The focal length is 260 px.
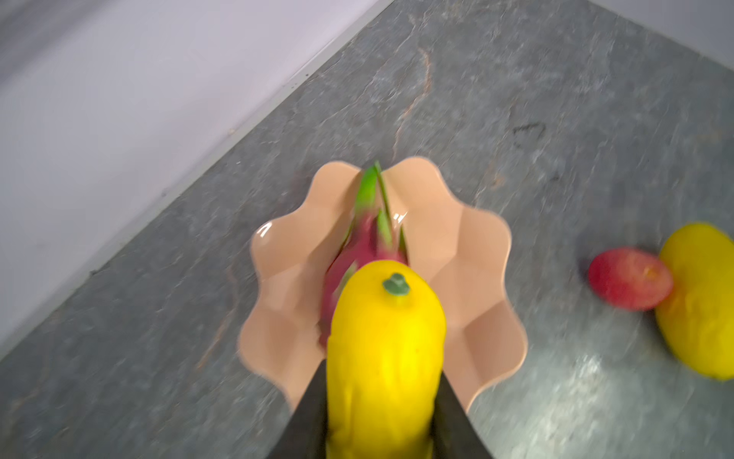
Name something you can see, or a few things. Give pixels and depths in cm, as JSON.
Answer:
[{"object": "yellow ribbed fruit", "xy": [385, 349], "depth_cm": 6.2}]

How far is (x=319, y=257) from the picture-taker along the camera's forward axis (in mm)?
290

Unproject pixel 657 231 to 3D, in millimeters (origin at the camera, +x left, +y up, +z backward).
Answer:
(-313, -6, -280)

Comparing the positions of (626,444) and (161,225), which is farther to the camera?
(161,225)

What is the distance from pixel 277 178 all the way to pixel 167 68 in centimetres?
16.1

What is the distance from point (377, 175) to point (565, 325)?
0.787 feet

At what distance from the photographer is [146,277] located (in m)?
0.331

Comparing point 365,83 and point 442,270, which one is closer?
point 442,270

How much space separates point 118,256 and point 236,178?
0.182 m

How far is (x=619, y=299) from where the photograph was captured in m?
0.241

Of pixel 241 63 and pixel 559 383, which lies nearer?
pixel 559 383

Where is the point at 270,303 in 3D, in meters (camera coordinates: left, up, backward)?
(0.100, -0.072, -0.257)

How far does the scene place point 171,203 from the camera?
0.358 meters

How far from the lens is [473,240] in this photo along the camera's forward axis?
25.3 cm

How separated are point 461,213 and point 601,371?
196 millimetres

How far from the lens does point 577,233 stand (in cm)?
28.8

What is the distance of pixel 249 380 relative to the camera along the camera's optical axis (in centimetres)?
28.3

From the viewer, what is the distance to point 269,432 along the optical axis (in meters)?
0.267
